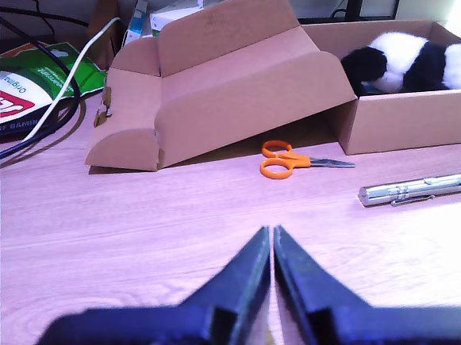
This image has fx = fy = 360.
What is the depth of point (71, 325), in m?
0.055
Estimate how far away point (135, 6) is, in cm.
57.0
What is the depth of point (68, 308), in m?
0.240
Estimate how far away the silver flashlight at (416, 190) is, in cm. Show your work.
Physical span ~ 1.9 cm
Endpoints: (415, 180), (418, 200)
Span in the image = sqrt((418 - 415)**2 + (200 - 180)**2) = 20 px
Depth = focal length * physical span / span in the image = 360 * 1.9 / 20 = 34.2 cm
